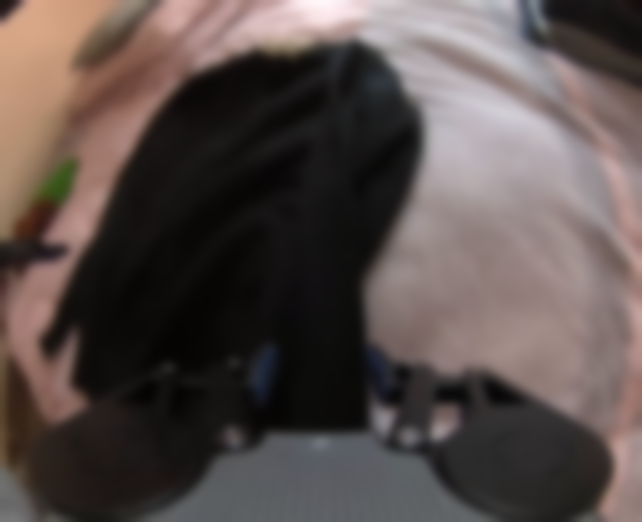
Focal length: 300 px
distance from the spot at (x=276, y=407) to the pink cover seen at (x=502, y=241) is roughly 166 mm
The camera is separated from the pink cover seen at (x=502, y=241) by 162 mm.
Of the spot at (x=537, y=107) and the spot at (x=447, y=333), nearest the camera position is the spot at (x=447, y=333).
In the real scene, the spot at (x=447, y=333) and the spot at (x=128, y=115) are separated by 843 mm, point to point.
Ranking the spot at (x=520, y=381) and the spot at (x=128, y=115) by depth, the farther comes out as the spot at (x=128, y=115).
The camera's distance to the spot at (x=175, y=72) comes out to 543 mm.
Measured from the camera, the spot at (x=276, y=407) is 150 mm away.
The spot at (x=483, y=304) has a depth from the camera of 157 mm.
